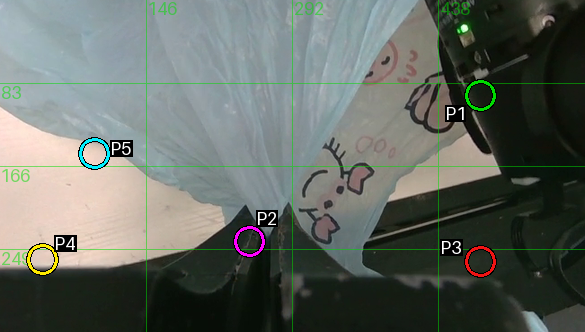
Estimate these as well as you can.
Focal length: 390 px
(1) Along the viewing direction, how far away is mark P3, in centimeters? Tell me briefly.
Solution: Estimated at 38.8 cm.
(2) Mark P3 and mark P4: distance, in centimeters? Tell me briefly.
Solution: approx 38.8 cm
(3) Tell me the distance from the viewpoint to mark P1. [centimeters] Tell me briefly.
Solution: Around 16.0 cm.
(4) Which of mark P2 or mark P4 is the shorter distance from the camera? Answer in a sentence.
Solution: Pretty sure it's mark P2.
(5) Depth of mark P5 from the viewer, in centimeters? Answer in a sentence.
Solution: It's roughly 28.9 cm from the lens.
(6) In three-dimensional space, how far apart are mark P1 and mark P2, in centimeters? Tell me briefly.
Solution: Close to 11.8 cm.
